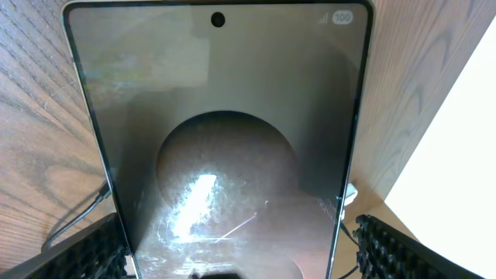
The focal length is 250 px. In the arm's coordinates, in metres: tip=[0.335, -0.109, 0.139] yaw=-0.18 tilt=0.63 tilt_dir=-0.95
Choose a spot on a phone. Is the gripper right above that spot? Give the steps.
Phone: at (221, 80)
Going straight down, the gripper lands at: (247, 228)
Gap right in the picture ~ 0.003 m
Gap up in the picture ~ 0.053 m
Picture right, in the arm's axes = (cos(yaw), sin(yaw)) = (cos(-0.18), sin(-0.18)) = (0.984, -0.179)
Picture up, in the arm's axes = (-sin(yaw), cos(yaw)) = (0.179, 0.984)
Move = gap right * picture right + gap up * picture up = 0.003 * (0.984, -0.179) + 0.053 * (0.179, 0.984) = (0.012, 0.052) m
New position = tip + move = (0.335, -0.109) + (0.012, 0.052) = (0.347, -0.057) m
Length of the move = sqrt(0.012**2 + 0.052**2) = 0.053 m
Lined up (within 0.02 m)? 0.053 >= 0.02, so no
